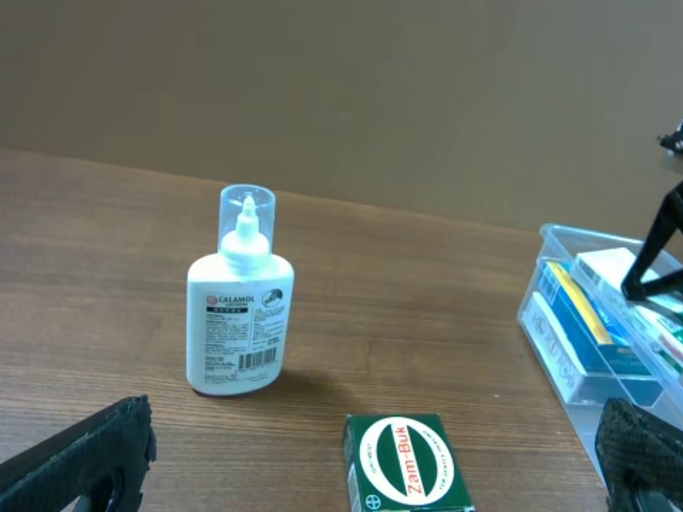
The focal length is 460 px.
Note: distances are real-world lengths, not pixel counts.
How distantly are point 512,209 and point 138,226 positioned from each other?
0.478m

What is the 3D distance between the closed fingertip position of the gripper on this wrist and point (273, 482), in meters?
0.203

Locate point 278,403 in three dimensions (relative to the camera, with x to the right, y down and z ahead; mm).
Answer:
(-43, 100, 319)

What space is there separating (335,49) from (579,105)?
0.318 m

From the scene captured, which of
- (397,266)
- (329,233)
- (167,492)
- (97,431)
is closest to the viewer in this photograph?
(97,431)

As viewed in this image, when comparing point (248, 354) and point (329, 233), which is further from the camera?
point (329, 233)

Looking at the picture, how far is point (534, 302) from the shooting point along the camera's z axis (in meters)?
0.427

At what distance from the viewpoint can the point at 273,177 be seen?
2.005 ft

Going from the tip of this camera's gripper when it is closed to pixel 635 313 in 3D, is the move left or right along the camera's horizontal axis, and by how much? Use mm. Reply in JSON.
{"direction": "right", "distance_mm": 202}

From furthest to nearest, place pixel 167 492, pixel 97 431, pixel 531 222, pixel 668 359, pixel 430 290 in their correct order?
pixel 531 222, pixel 430 290, pixel 668 359, pixel 167 492, pixel 97 431

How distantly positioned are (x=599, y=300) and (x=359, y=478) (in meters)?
0.221

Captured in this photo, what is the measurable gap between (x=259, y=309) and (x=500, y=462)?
0.190 metres

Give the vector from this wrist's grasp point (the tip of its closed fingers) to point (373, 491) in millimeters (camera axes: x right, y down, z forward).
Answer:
(11, 91, 149)

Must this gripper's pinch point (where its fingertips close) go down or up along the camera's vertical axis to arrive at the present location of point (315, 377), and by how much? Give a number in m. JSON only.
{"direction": "down", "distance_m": 0.056}

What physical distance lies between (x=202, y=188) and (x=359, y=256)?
22.1cm

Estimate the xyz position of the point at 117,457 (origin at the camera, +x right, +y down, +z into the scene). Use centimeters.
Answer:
(-4.0, 3.7, 8.6)

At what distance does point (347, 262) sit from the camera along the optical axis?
0.493m

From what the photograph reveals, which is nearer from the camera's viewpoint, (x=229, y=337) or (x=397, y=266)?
(x=229, y=337)

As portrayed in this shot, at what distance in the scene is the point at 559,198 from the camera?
0.635 m

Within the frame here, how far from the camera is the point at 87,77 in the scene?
545mm

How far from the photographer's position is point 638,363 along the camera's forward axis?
1.073 feet

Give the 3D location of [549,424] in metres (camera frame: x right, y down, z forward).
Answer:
(0.159, 0.129, 0.339)

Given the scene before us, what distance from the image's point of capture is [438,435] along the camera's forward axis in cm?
28.1

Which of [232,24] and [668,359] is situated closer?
[668,359]

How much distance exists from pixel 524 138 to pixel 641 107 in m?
0.156

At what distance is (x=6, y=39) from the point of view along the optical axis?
0.525 metres

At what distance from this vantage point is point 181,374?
327 mm
